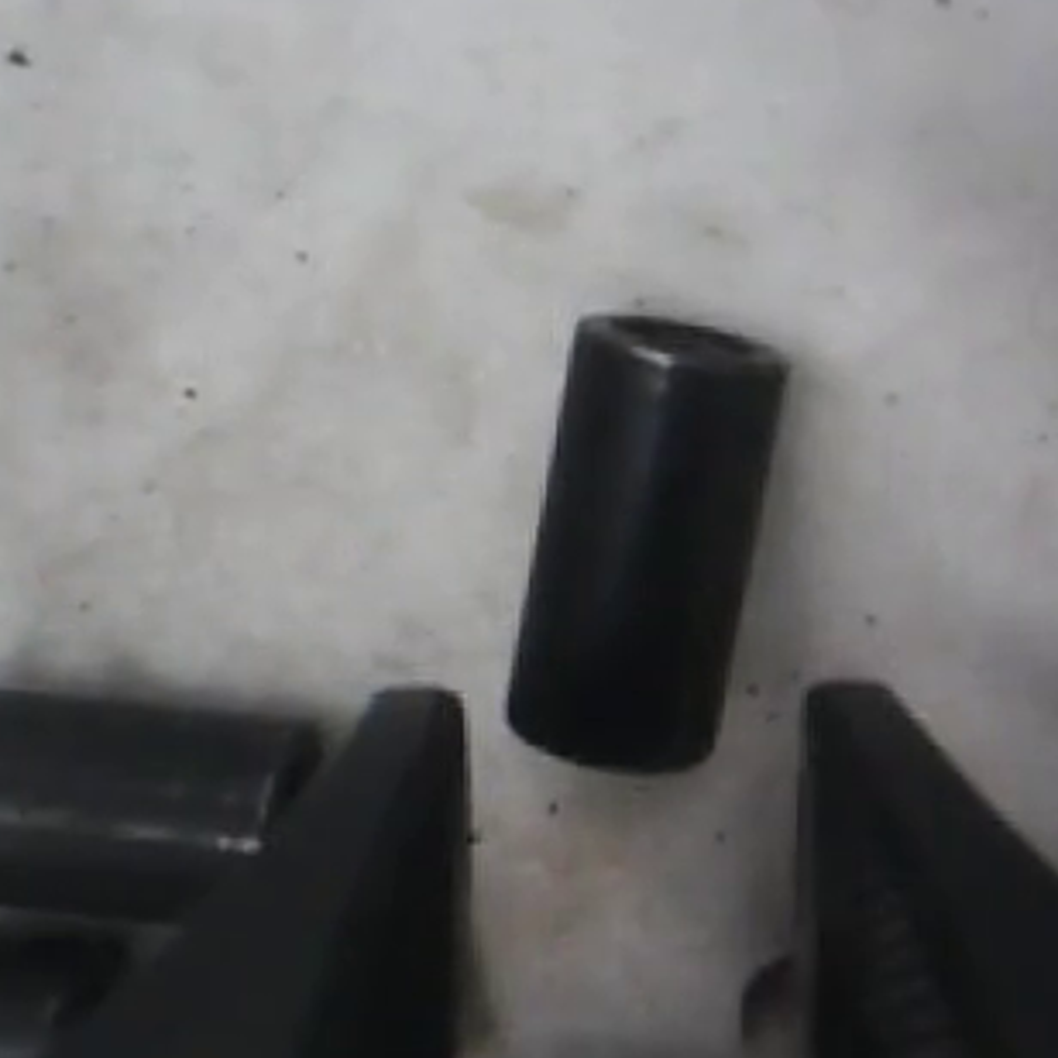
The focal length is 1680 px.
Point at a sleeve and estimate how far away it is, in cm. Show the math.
Position in the image: (647, 541)
Edges: (539, 525), (751, 566)
Apparent size = sqrt((751 - 539)^2 + (566 - 525)^2) = 216 px
Physical size: about 1.7 cm
Depth = focal length * physical size / apparent size = 1680 * 1.7 / 216 = 13.2 cm
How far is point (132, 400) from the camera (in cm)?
15.0
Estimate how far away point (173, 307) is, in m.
0.15
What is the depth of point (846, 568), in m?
0.14
